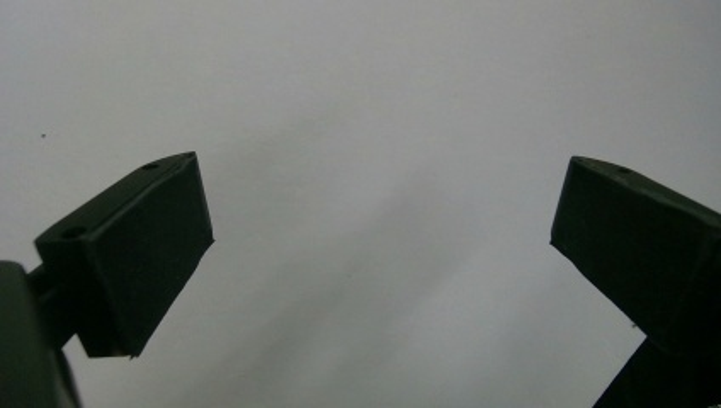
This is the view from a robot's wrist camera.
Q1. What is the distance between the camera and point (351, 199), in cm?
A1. Somewhere near 17.8 cm.

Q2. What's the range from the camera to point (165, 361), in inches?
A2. I'd say 5.6 in.

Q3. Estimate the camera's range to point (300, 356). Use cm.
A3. Roughly 14.6 cm from the viewpoint.

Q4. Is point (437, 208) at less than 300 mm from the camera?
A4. yes

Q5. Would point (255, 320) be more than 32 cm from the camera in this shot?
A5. no

